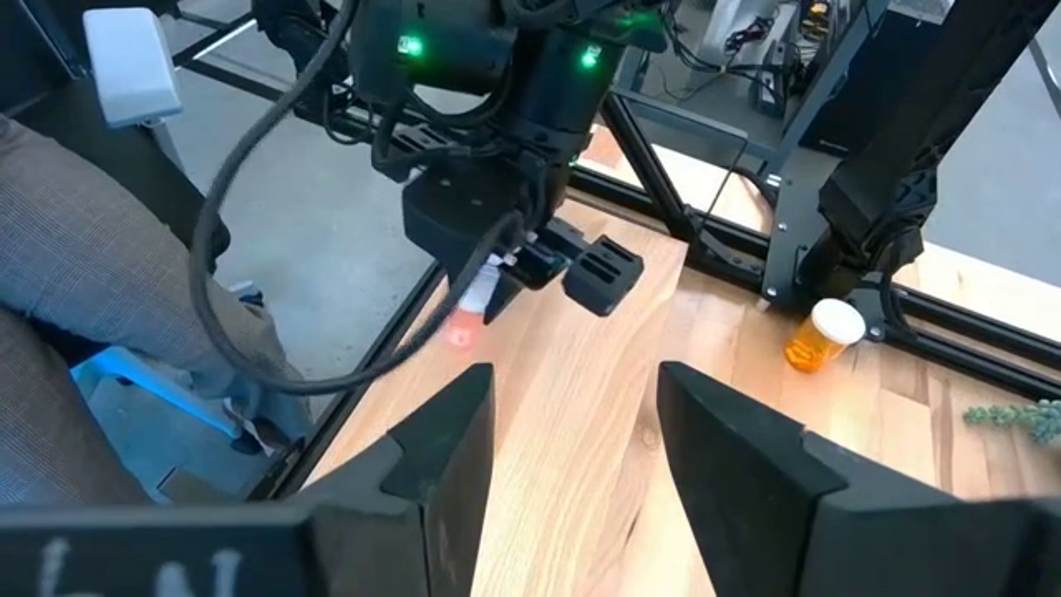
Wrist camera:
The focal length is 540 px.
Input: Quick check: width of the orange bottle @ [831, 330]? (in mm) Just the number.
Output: 43
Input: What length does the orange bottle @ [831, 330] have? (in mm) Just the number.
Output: 76
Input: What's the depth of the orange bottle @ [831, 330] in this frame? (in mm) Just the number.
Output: 473
